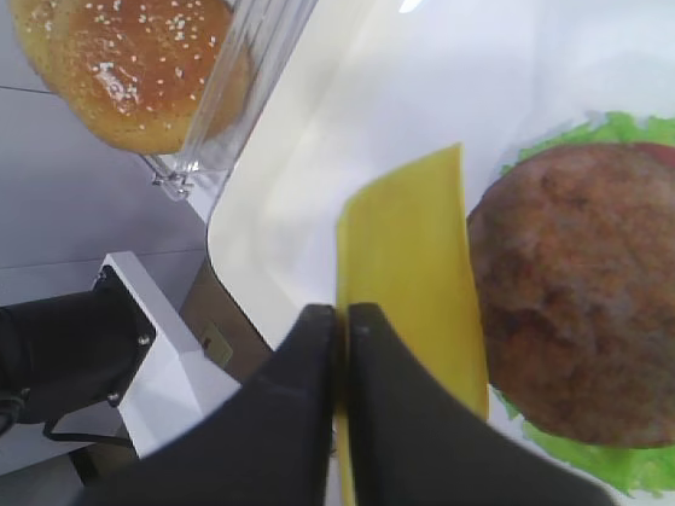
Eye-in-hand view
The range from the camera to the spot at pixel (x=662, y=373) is 0.16 m.
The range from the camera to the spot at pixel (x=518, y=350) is 0.19 m.
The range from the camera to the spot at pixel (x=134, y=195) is 1.34 m.
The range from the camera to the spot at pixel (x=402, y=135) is 0.26 m.
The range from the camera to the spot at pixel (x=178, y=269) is 1.65 m.
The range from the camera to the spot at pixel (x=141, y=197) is 1.36 m.
